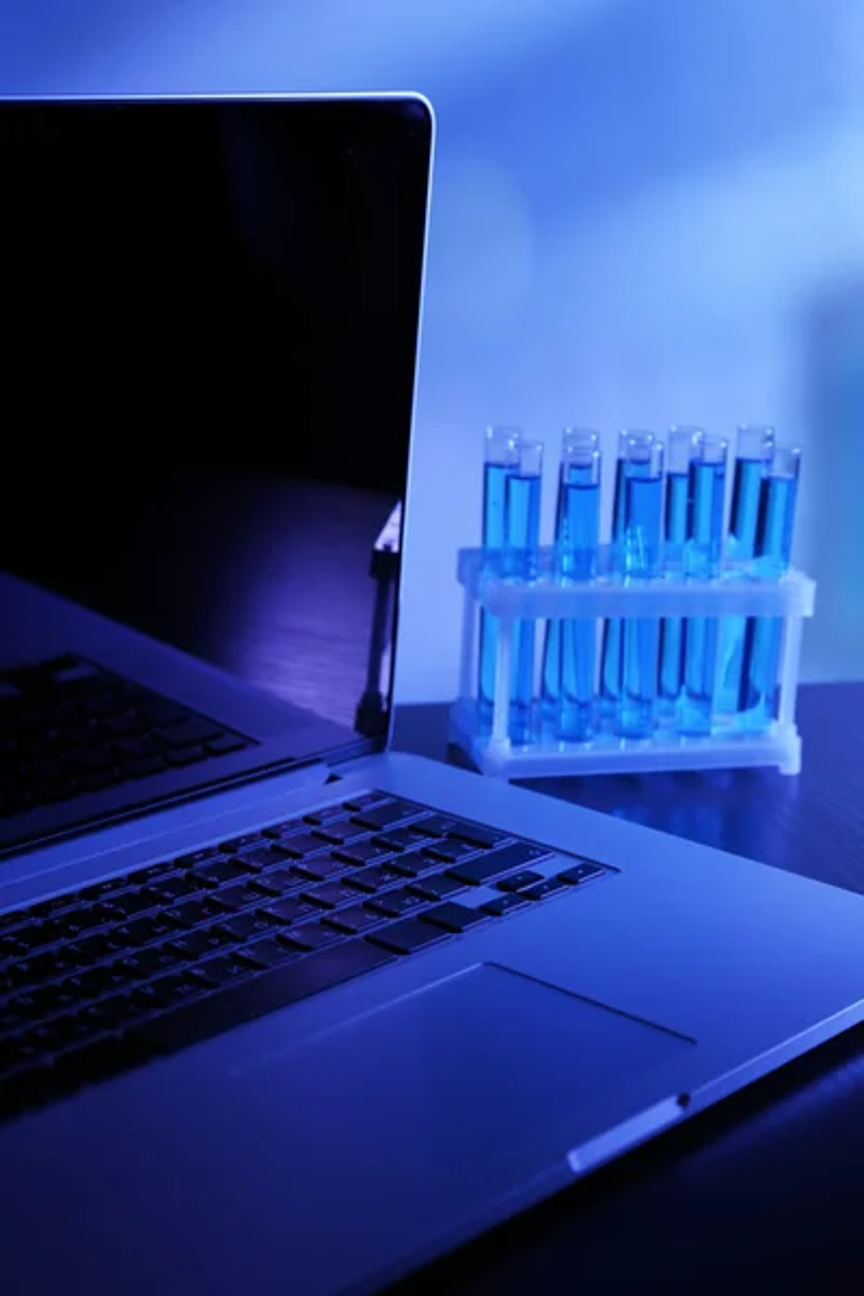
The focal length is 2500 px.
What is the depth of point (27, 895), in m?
0.80
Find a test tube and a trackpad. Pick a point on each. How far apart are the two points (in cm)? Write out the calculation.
Test tube: pixel (579, 571), depth ≈ 97.0 cm
Trackpad: pixel (471, 1076), depth ≈ 69.0 cm
Offset in the image plane ≈ 15.5 cm
Depth offset = 97.0 − 69.0 = 28.0 cm
Total distance = √(offset in the image plane² + depth offset²) = √(15.5² + 28.0²) = 32.0 cm
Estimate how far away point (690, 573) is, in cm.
98.0
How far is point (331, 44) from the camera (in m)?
1.02
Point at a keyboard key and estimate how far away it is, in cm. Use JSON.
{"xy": [260, 996], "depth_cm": 72.5}
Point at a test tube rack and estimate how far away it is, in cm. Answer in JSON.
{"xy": [601, 603], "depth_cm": 95.8}
